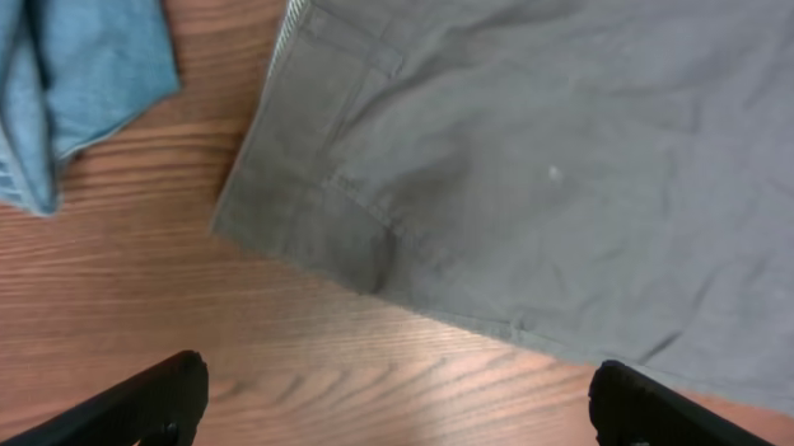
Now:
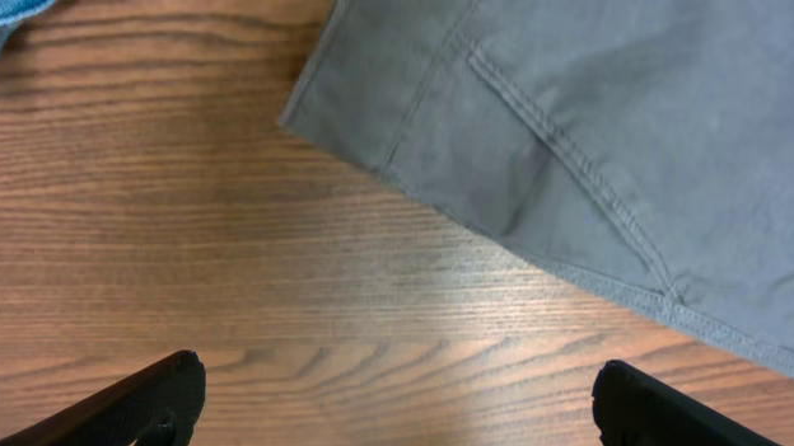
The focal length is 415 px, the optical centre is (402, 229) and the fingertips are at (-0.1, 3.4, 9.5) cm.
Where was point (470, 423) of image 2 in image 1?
[422, 435]
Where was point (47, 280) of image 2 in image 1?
[70, 331]
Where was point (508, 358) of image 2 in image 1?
[446, 376]
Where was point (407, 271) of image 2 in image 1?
[362, 309]
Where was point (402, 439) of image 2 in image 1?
out of view
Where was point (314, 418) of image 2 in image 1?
[292, 441]
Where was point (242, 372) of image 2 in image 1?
[231, 402]
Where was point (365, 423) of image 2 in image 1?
[334, 442]
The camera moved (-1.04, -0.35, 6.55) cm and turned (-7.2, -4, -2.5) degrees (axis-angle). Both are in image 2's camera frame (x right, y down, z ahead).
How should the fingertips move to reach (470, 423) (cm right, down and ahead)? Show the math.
Match in image 1: (422, 435)
Lens distortion: small
Without the rotation = (422, 435) rotated by (7.2, 4, 2.5) degrees = (442, 376)
Disparity in y = 376 − 423 = -47 px
Pixels from centre = 376 − 229 = 147 px
Depth = (focal length × move down − pixels from centre × move ahead) / disparity = (415 × (-0.35) − 147 × 6.55) / (-47) = (-145.25 − 962.85) / (-47) = -1108.1 / (-47) = 23.6 cm
Right of the camera = (x − centre x) × depth / focal length = (470 − 402) × 23.6 / 415 = 3.9 cm
Down from the camera = (y − centre y) × depth / focal length = (423 − 229) × 23.6 / 415 = 11.0 cm
Offset = (right, down, depth) − fingertips = (3.9, 11.0, 23.6) − (-0.1, 3.4, 9.5) = (4.0, 7.6, 14.1) cm
Between the fingers? no
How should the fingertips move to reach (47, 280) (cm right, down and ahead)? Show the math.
Match in image 1: (70, 331)
Lens distortion: small
Without the rotation = (70, 331) rotated by (7.2, 4, 2.5) degrees = (118, 261)
Disparity in x = 118 − 47 = 71 px
Pixels from centre = 118 − 402 = -284 px
Depth = (focal length × move right − pixels from centre × move ahead) / disparity = (415 × (-1.04) − (-284) × 6.55) / 71 = (-431.6 − (-1860.2)) / 71 = 1428.6 / 71 = 20.1 cm
Right of the camera ≈ -17.5 cm
Down from the camera ≈ 2.5 cm
Offset = (right, down, depth) − fingertips = (-17.5, 2.5, 20.1) − (-0.1, 3.4, 9.5) = (-17.4, -0.9, 10.6) cm
Between the fingers? no
